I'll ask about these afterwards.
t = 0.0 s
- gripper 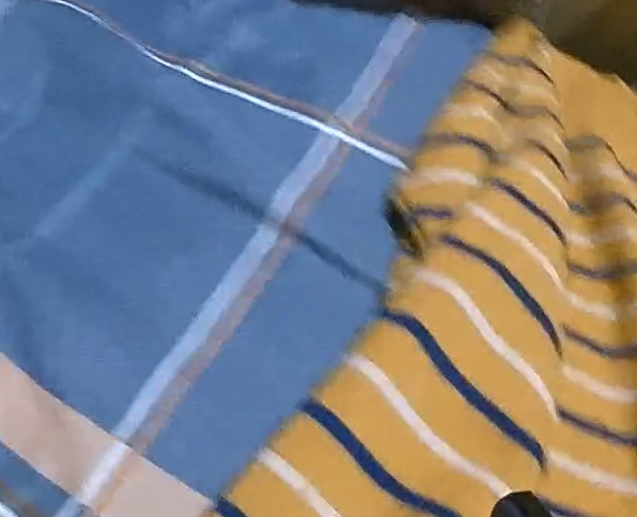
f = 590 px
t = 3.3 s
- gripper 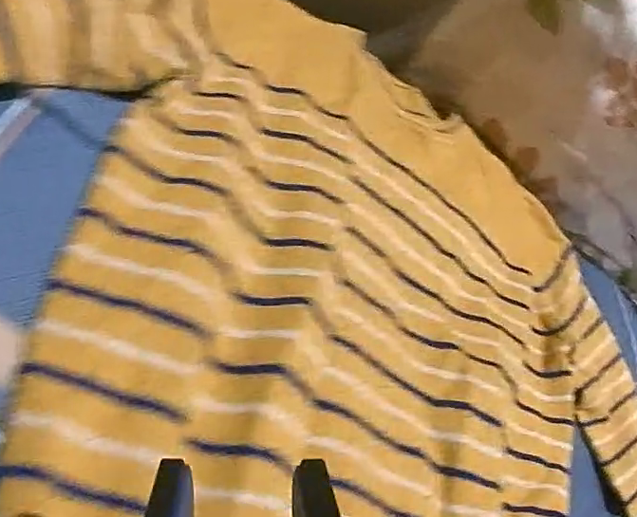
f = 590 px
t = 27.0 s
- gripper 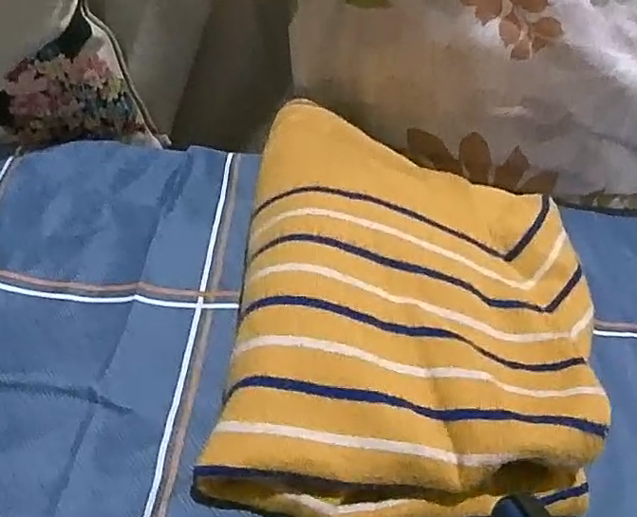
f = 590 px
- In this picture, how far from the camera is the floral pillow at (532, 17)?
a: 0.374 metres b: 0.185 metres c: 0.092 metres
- a
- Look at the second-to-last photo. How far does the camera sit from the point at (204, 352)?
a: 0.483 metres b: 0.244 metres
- b
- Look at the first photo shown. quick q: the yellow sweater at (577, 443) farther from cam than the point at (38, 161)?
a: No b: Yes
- a
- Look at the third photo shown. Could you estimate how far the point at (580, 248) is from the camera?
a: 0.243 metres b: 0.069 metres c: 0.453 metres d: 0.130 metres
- c
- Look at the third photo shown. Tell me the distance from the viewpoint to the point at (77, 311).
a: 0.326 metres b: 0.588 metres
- a
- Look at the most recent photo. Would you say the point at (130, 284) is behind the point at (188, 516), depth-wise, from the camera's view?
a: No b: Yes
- b
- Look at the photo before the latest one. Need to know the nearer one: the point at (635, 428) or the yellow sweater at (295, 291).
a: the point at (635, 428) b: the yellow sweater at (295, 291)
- b
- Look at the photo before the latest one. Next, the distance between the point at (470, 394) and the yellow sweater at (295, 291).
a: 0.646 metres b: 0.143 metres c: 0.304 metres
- b
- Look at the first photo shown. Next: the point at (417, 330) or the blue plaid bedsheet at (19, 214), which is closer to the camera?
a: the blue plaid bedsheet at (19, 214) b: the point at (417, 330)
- b
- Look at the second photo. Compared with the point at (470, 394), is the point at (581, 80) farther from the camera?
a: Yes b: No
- a
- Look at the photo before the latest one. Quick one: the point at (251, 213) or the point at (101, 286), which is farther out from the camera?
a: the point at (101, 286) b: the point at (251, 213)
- b
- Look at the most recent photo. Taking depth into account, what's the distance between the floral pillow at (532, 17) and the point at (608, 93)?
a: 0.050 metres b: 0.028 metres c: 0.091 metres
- c
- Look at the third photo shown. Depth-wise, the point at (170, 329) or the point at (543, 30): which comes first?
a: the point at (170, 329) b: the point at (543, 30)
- a
